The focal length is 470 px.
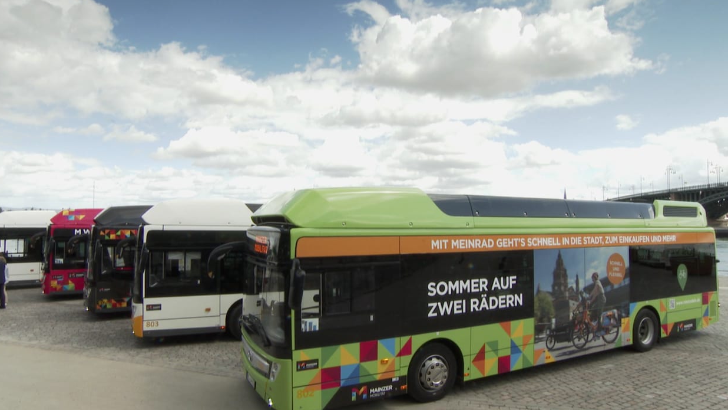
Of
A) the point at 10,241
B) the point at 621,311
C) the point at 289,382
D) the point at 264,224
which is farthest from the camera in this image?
the point at 10,241

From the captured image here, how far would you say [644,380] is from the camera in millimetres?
8300

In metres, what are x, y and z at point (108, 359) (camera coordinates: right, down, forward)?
(-5.32, 3.22, 9.61)

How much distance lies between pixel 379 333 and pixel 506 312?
2488mm

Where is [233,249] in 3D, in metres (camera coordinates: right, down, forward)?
(-2.24, 0.77, 7.99)

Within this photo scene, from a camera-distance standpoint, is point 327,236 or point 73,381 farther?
point 73,381

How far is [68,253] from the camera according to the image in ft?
59.2

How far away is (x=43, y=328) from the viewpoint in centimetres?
1269

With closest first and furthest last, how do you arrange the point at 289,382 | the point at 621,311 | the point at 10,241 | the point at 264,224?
the point at 289,382 < the point at 264,224 < the point at 621,311 < the point at 10,241

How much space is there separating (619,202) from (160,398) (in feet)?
32.5

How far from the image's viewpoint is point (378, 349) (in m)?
6.50

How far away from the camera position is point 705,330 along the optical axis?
12.5 metres

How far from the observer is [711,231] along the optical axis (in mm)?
11662

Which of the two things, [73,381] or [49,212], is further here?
[49,212]

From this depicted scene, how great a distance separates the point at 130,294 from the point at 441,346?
430 inches

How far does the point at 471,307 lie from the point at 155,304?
7.14 m

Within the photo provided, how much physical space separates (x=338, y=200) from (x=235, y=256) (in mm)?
5600

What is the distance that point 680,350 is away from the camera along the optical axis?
1035cm

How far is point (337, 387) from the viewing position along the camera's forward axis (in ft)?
20.4

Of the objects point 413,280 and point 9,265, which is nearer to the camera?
point 413,280

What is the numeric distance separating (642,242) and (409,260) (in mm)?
6120

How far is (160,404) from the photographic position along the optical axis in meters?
7.01

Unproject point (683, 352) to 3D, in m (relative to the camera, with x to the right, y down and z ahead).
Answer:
(6.99, 3.23, 10.20)
